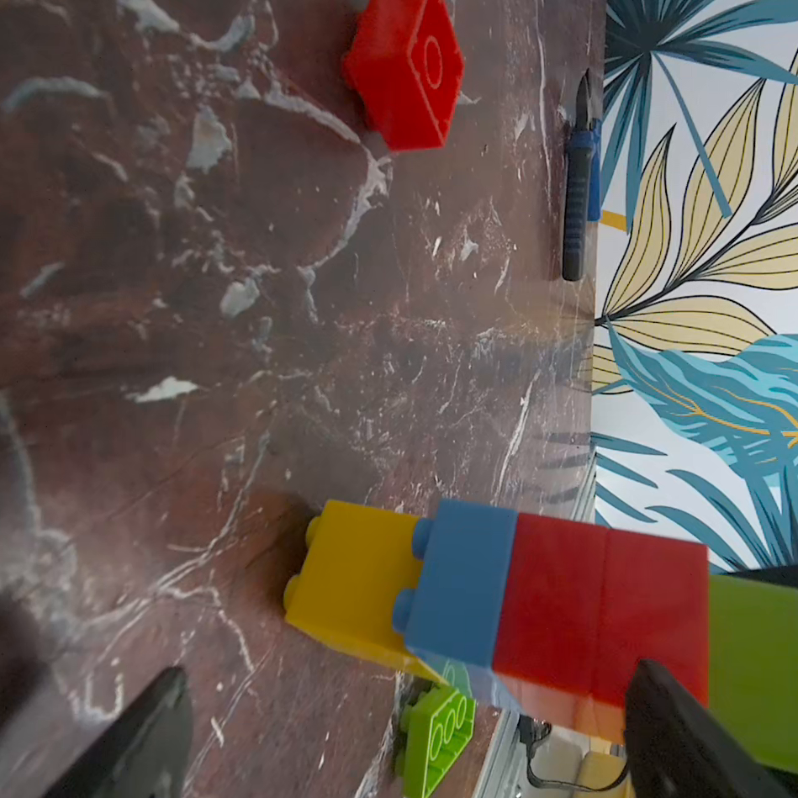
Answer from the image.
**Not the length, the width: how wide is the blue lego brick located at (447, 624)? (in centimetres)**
Around 1.8 centimetres.

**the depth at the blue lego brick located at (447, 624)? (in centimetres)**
Around 11.8 centimetres.

